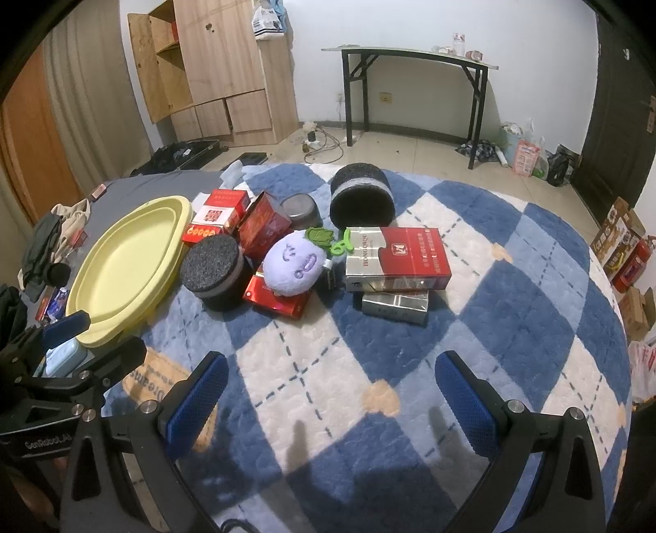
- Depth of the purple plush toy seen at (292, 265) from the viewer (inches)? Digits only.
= 9.1
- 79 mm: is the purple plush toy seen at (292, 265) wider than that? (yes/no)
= No.
